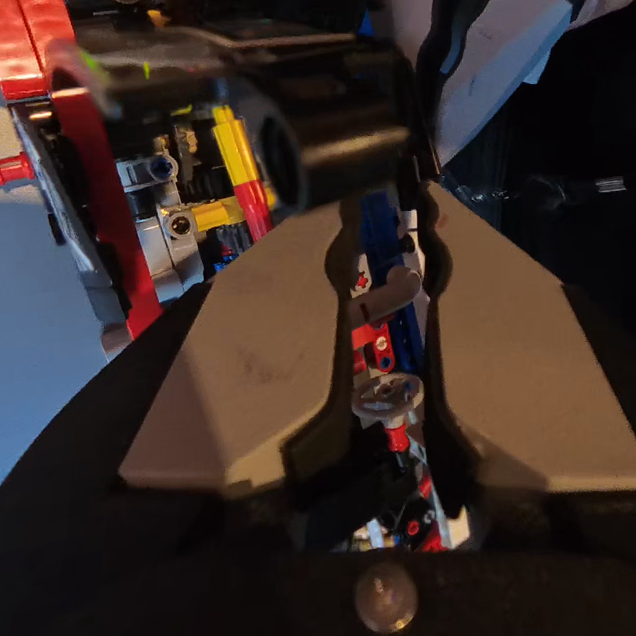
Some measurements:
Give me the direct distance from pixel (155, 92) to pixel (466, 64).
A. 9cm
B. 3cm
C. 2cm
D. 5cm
A.
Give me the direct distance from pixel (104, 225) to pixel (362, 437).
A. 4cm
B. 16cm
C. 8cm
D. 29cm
C.
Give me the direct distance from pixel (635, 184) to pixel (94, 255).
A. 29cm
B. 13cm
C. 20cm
A.
